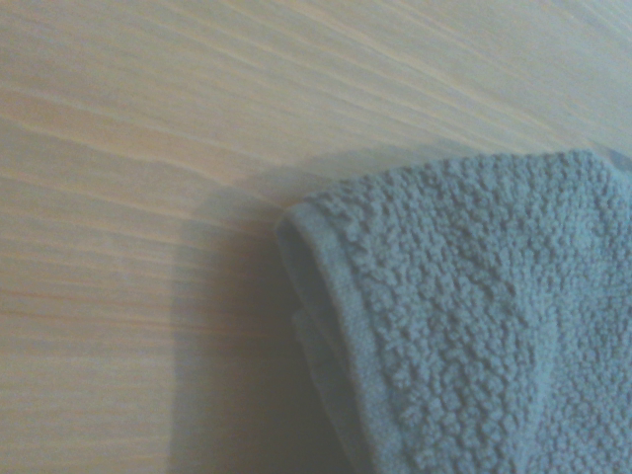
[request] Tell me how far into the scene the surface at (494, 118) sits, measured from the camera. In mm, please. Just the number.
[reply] 205
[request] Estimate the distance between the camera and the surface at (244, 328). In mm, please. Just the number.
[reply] 131
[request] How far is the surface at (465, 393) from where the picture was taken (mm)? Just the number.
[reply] 121
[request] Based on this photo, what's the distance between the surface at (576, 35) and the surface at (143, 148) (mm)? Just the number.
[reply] 208
